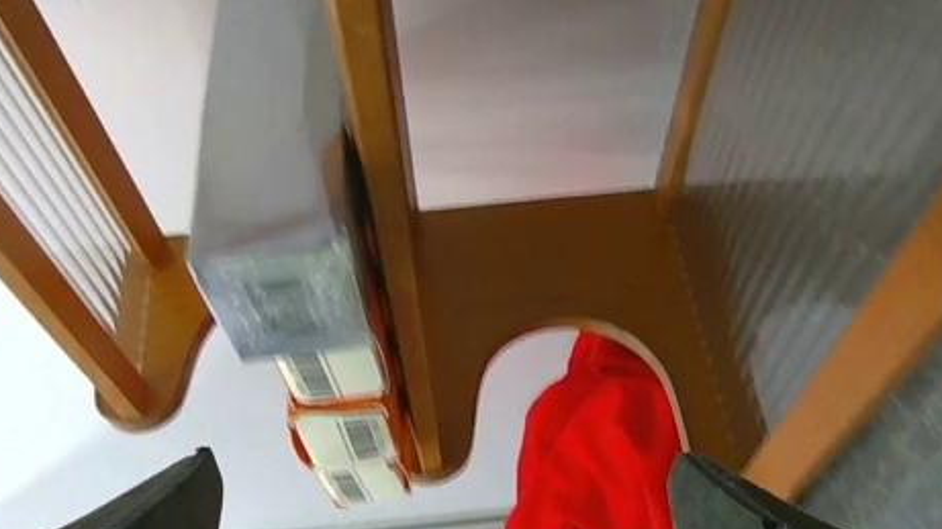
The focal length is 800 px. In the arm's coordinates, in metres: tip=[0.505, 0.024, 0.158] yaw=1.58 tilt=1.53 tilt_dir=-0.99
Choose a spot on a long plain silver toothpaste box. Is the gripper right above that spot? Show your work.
Long plain silver toothpaste box: at (276, 256)
Spot straight below the gripper: right of the picture
Offset right in the picture: about -0.049 m
Offset up in the picture: about -0.024 m
Picture right, in the arm's axes = (cos(yaw), sin(yaw)) = (cos(1.58), sin(1.58)) = (-0.009, 1.000)
Picture up, in the arm's axes = (-sin(yaw), cos(yaw)) = (-1.000, -0.009)
Move = offset right * picture right + offset up * picture up = -0.049 * (-0.009, 1.000) + (-0.024) * (-1.000, -0.009) = (0.024, -0.049) m
Target = tip + move = (0.505, 0.024) + (0.024, -0.049) = (0.529, -0.025) m
Distance to move = sqrt(0.024^2 + (-0.049)^2) = 0.055 m
Lined up (within 0.02 m)? 0.055 >= 0.02, so no
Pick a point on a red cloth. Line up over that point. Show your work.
Red cloth: at (603, 444)
Spot straight below the gripper: right of the picture
Offset right in the picture: about -0.008 m
Offset up in the picture: about -0.357 m
Picture right, in the arm's axes = (cos(yaw), sin(yaw)) = (cos(1.58), sin(1.58)) = (-0.009, 1.000)
Picture up, in the arm's axes = (-sin(yaw), cos(yaw)) = (-1.000, -0.009)
Move = offset right * picture right + offset up * picture up = -0.008 * (-0.009, 1.000) + (-0.357) * (-1.000, -0.009) = (0.357, -0.005) m
Target = tip + move = (0.505, 0.024) + (0.357, -0.005) = (0.862, 0.019) m
Distance to move = sqrt(0.357^2 + (-0.005)^2) = 0.357 m
Lined up already (within 0.02 m)? 0.357 >= 0.02, so no
